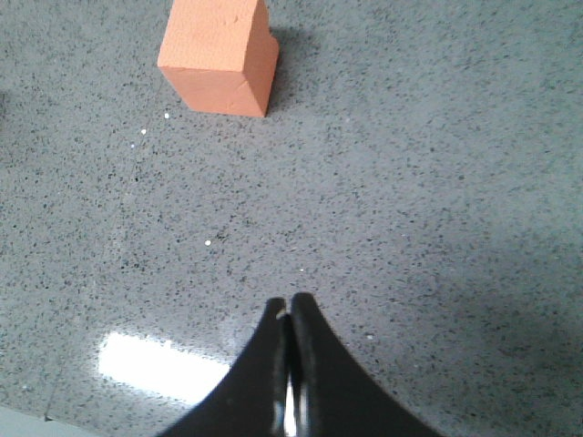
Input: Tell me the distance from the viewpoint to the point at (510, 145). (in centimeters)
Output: about 30.1 cm
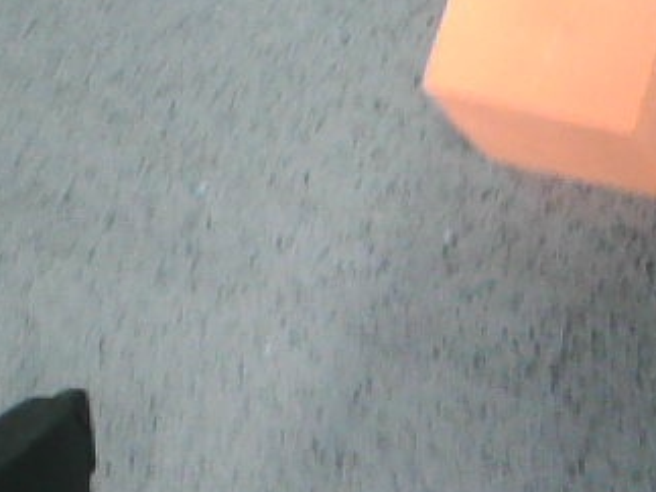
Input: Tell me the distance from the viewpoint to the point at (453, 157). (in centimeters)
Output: about 32.6 cm
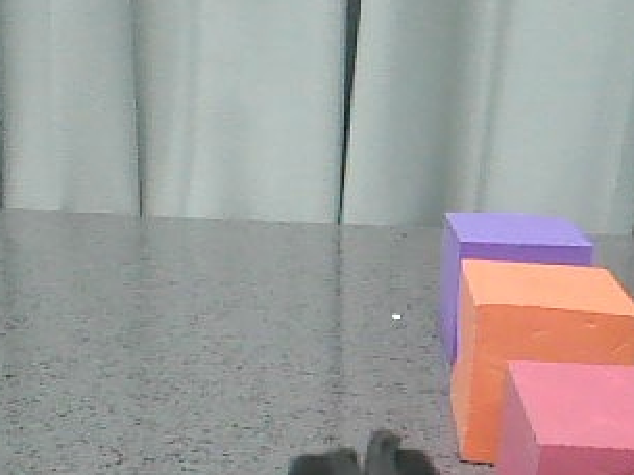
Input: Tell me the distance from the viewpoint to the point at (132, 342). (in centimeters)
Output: about 48.8 cm
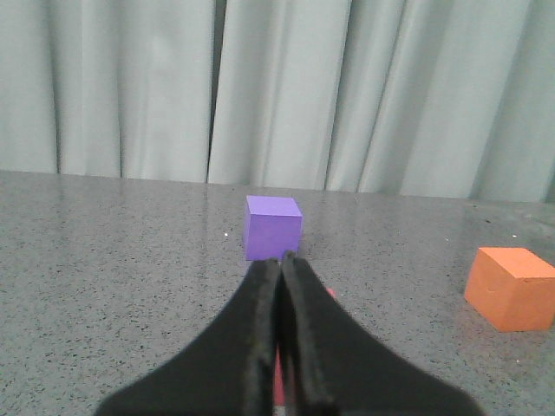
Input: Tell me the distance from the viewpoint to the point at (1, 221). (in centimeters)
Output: about 52.7 cm
